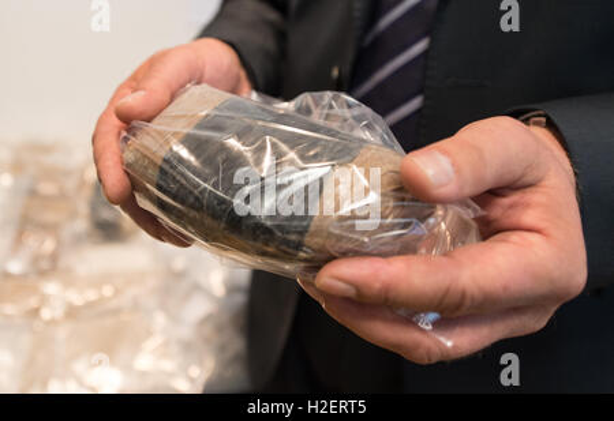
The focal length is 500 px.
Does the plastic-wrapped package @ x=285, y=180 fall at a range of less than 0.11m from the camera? No.
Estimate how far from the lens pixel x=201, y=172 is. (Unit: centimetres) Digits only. 24.4
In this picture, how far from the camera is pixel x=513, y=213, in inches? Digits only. 10.2
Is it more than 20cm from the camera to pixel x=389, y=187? Yes.
